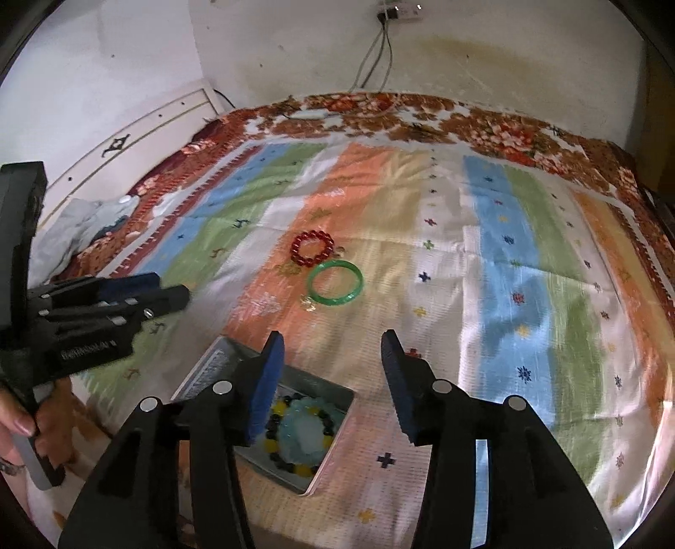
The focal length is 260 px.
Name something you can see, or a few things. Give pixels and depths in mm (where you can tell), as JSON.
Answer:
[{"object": "pale blue bracelet", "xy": [306, 431]}, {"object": "metal tray", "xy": [338, 391], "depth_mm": 186}]

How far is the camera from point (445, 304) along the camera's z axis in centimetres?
29.8

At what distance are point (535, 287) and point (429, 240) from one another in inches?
7.04

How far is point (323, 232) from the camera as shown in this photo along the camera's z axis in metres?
0.410

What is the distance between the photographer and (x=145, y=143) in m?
0.736

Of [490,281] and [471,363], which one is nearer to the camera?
[471,363]

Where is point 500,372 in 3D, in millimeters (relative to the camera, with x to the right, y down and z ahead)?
(178, 104, 228)

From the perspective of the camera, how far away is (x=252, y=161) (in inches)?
26.32

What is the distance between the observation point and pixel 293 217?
45.0cm

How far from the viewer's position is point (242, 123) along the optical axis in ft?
2.951

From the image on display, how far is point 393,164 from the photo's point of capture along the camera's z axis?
556 millimetres

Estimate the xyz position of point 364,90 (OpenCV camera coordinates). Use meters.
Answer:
(0.112, -0.759, 0.854)

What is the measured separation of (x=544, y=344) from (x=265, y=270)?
1.295 ft

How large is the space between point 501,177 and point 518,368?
0.481 metres

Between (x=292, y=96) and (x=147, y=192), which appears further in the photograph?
(x=292, y=96)

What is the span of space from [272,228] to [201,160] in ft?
1.825

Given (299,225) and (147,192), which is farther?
(147,192)

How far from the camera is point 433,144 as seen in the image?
0.625m
